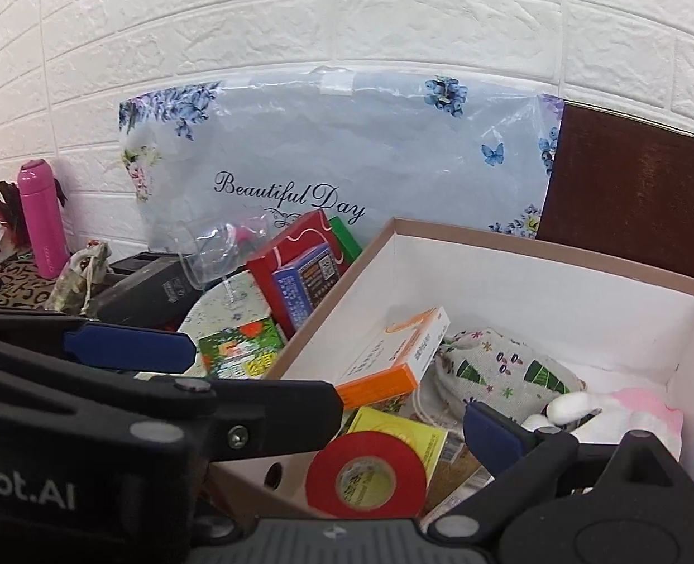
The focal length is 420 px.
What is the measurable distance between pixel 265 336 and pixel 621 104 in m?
0.325

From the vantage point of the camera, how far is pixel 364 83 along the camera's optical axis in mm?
319

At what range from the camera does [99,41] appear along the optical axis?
1.312ft

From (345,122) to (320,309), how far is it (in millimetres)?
175

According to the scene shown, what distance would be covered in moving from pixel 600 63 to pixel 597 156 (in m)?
0.074

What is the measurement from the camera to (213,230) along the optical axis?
43.5 cm

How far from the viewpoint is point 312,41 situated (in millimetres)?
319

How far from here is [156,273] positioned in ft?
1.138

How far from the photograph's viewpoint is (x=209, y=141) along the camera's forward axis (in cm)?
39.8

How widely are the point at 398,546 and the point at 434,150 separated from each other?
31.4 cm

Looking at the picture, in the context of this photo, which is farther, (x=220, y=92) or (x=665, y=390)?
(x=220, y=92)

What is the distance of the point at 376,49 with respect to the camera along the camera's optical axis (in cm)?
30.4

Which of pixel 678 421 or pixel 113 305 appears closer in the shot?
pixel 678 421

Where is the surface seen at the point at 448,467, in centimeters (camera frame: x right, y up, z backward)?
(6.9, -12.4, -25.6)

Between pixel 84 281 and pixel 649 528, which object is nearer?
pixel 649 528

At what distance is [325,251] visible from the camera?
323 mm

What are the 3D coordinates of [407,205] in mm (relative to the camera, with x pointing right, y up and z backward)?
(49, 62, -332)
